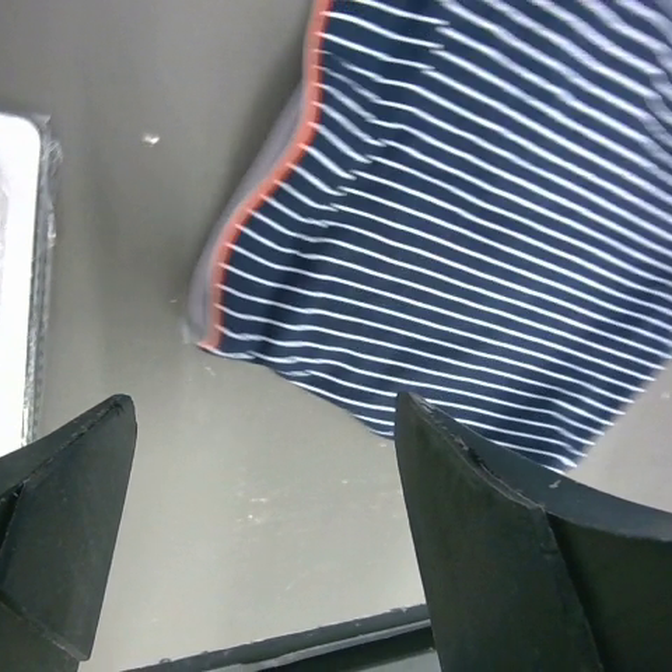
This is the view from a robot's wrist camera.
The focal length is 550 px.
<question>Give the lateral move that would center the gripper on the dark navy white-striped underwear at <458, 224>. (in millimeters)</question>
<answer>Roughly 72 millimeters to the right for the dark navy white-striped underwear at <458, 224>.</answer>
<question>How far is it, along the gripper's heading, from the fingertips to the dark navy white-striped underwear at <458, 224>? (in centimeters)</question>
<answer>Close to 8.0 centimeters.</answer>
